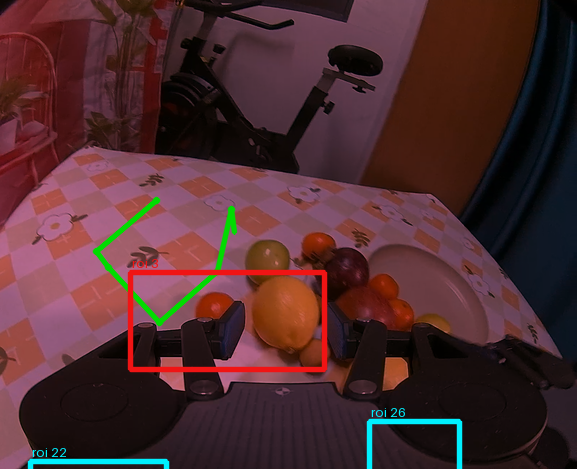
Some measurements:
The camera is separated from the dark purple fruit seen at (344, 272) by 0.254 m.
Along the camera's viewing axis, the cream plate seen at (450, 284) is 0.343 m out.
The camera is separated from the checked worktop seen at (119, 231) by 0.284 m.
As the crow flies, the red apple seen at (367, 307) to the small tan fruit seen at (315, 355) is 0.058 m.
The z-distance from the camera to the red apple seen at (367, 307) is 0.208 m.
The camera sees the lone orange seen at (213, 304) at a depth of 0.209 m.
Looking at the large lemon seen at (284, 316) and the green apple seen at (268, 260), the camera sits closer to the large lemon.
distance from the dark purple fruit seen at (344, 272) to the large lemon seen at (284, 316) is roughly 0.082 m
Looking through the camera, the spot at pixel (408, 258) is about 0.364 m away.
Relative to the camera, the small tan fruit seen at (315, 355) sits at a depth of 0.208 m.
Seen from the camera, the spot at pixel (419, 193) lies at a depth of 0.662 m.
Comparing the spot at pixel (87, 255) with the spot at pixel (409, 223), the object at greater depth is the spot at pixel (409, 223).
